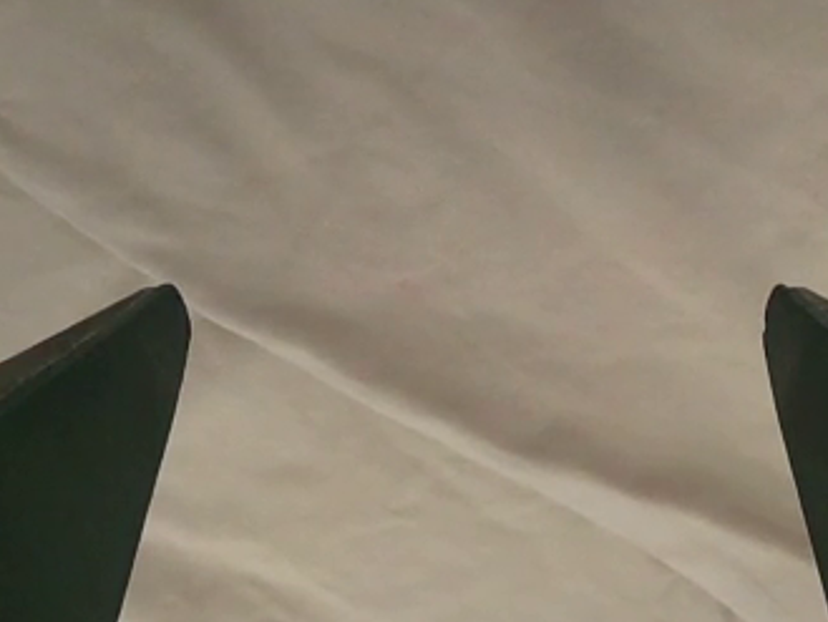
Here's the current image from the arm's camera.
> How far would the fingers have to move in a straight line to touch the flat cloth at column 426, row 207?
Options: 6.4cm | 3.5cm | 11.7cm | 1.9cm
6.4cm
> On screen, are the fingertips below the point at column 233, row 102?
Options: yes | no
yes
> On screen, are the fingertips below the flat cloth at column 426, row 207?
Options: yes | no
yes
